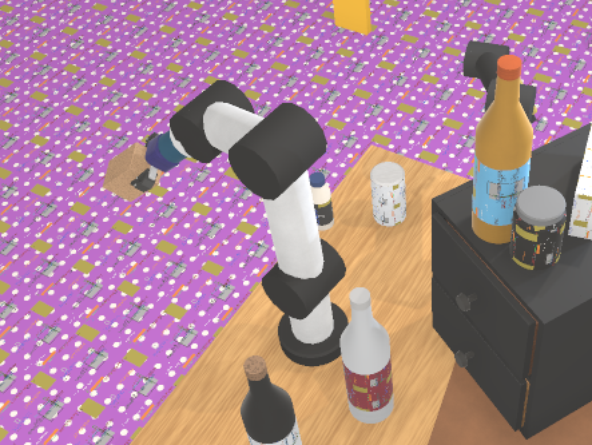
Prompt: Can you tell me whether the spot at pixel 146,245 or the bottle at 271,428 is closer to the camera?
Response: the bottle at 271,428

Prompt: Find the depth of the spot at pixel 282,321. Measure in meters.
Response: 1.57 meters

Prompt: Any idea how far the spot at pixel 170,318 is from the bottle at 271,428? Measure in meters.
Response: 1.49 meters

Prompt: Tell me which of the spot at pixel 393,205 and the spot at pixel 202,124 is more distant from the lens.
Response: the spot at pixel 393,205

Prompt: What depth would a depth sensor at the camera report for the spot at pixel 170,318? Measure in meters.
Response: 2.71 meters

Prompt: Tell me the distance from the camera to the spot at pixel 369,154. Measure in meters.
Response: 1.88 meters

Prompt: I'd like the distance from the camera to the spot at pixel 321,324. Measure in meters.
Response: 1.50 meters

Prompt: Estimate the real-world distance between the spot at pixel 393,205 and the spot at pixel 369,154. Measure in meters.
Response: 0.23 meters

